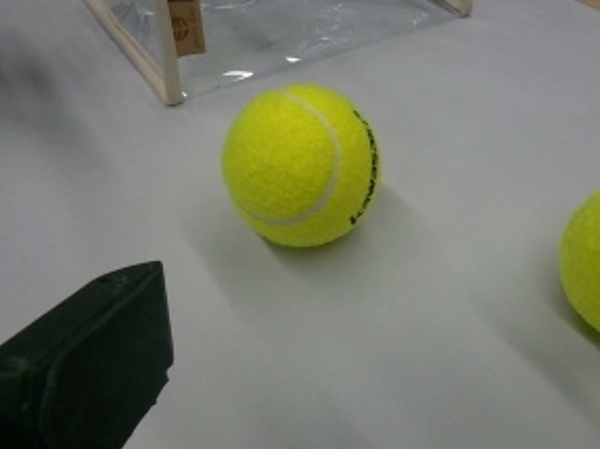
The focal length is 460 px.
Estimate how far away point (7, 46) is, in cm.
31.5
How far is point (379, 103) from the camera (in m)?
0.28
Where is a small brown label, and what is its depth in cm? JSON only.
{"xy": [189, 21], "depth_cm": 24.9}
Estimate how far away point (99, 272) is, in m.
0.20
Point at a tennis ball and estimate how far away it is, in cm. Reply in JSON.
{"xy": [300, 153], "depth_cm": 16.0}
